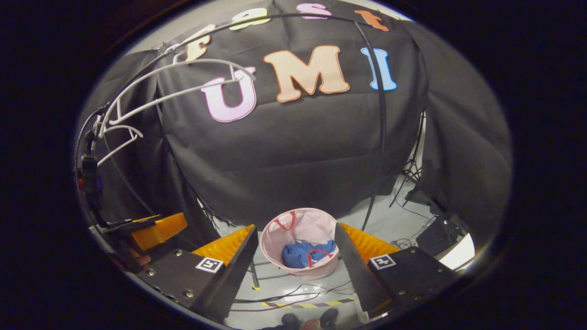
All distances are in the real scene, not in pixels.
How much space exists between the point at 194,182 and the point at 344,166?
3.188ft

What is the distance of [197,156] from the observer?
751 millimetres

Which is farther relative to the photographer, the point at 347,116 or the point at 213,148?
the point at 213,148

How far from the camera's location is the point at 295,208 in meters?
0.979

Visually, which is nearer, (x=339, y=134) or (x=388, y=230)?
(x=339, y=134)

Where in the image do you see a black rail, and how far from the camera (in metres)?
[382, 114], 0.322 metres

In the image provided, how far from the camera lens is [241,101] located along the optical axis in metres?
0.620

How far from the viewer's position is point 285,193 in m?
0.896

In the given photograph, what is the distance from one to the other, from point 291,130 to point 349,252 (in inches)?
26.04

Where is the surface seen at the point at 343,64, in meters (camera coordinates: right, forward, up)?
(0.225, 0.484, 0.546)

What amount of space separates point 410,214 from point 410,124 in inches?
35.42

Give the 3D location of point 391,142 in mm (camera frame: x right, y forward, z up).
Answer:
(554, 692, 165)

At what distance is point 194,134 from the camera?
26.86 inches

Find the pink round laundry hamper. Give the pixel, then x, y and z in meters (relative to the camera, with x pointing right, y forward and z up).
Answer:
(316, 224), at (0.128, 0.820, -0.390)

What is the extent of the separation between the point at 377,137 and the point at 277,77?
60.8 centimetres

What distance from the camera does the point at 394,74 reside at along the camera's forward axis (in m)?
0.453

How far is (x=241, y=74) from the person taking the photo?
1.779ft

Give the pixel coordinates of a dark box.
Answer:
(435, 233)

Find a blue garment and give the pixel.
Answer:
(300, 255)

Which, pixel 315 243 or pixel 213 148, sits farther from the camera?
pixel 315 243

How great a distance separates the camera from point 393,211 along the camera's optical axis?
3.434 feet
